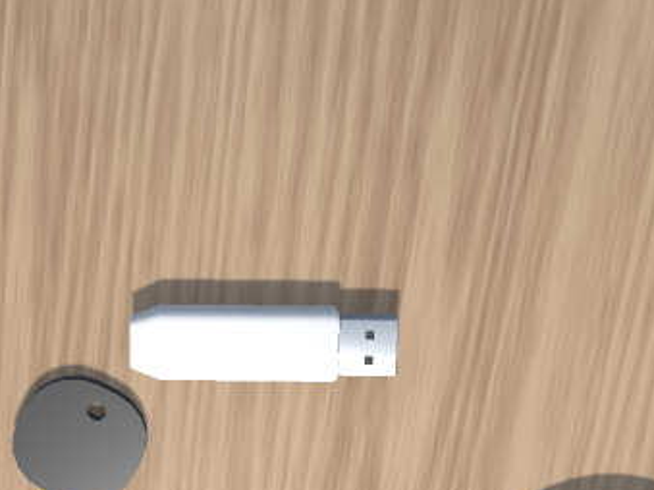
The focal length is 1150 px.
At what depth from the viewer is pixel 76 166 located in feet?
0.738

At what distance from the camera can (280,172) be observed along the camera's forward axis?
0.749ft

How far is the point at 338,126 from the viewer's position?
227mm

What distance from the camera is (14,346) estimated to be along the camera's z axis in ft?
0.762

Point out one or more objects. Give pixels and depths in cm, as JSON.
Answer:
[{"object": "key", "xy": [66, 467], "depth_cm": 23.6}, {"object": "USB stick", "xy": [261, 342], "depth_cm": 22.8}]

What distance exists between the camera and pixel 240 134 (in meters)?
0.226

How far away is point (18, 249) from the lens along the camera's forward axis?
228 mm

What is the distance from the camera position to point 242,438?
0.789 feet

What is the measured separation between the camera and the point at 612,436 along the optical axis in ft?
0.808
